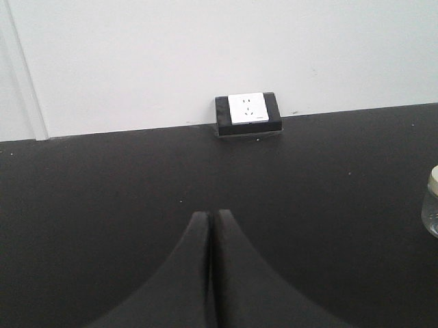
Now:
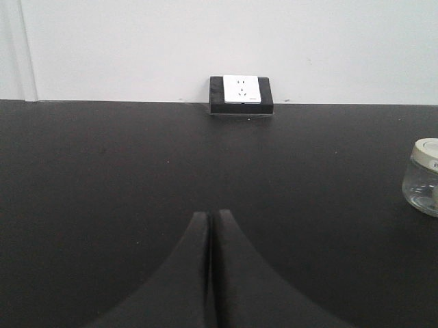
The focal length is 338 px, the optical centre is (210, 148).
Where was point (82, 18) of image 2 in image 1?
[83, 54]
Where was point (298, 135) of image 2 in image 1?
[309, 154]
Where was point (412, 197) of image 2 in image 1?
[432, 224]
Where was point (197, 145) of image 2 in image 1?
[208, 176]
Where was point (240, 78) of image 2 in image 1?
[245, 96]
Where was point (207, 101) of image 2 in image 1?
[214, 122]
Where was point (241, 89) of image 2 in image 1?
[247, 109]
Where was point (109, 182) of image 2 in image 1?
[123, 231]
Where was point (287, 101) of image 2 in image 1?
[295, 113]
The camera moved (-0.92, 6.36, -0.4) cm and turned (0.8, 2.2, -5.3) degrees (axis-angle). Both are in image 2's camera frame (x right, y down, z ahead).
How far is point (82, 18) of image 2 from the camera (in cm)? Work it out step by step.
Match in image 1: (83, 54)
Lens distortion: small
Without the rotation = (83, 54) rotated by (-0.8, -2.2, 5.3) degrees = (78, 46)
Disparity in y = 46 − 18 = 28 px
Pixels from centre = 46 − 148 = -102 px
Depth = (focal length × move down − pixels from centre × move ahead) ÷ disparity = (338 × 6.36 − (-102) × (-0.4)) ÷ 28 = (2149.68 − 40.8) ÷ 28 = 2108.88 ÷ 28 = 75.3 cm
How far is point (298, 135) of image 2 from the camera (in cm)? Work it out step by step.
Match in image 1: (309, 154)
Lens distortion: small
Without the rotation = (309, 154) rotated by (-0.8, -2.2, 5.3) degrees = (294, 167)
Disparity in y = 167 − 135 = 32 px
Pixels from centre = 167 − 148 = 19 px
Depth = (focal length × move down − pixels from centre × move ahead) ÷ disparity = (338 × 6.36 − 19 × (-0.4)) ÷ 32 = (2149.68 − (-7.6)) ÷ 32 = 2157.28 ÷ 32 = 67.4 cm
